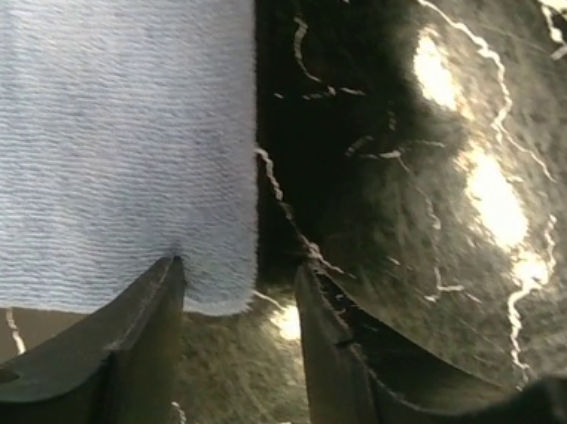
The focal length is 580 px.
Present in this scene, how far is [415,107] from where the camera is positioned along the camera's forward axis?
0.143 m

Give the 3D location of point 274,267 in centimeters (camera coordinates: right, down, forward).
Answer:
(-0.3, 1.5, 15.9)

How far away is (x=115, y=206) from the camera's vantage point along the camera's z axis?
0.139m

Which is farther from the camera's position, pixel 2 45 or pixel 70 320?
pixel 70 320

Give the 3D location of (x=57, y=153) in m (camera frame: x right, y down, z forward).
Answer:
(-0.055, -0.014, 0.136)

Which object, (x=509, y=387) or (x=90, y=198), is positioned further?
(x=509, y=387)

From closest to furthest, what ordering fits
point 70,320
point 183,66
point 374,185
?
point 183,66 < point 374,185 < point 70,320

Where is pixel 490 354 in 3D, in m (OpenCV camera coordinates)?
(0.056, 0.039, 0.160)

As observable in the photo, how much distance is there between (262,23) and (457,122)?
0.053 m

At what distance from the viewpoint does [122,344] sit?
0.090 metres

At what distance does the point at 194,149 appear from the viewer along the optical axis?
0.441ft

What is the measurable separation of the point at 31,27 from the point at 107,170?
36 mm

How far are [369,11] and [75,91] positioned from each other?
71mm

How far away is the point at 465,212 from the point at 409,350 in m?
0.065

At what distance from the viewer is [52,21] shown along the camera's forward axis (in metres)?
0.127

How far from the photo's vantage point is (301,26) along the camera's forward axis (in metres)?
0.140

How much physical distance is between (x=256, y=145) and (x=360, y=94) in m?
0.029

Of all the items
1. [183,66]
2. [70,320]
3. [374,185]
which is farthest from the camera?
[70,320]

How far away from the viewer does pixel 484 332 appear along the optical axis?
15.9cm

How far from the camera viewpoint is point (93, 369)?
78 millimetres

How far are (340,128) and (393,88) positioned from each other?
0.016 meters

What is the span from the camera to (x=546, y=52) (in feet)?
0.447
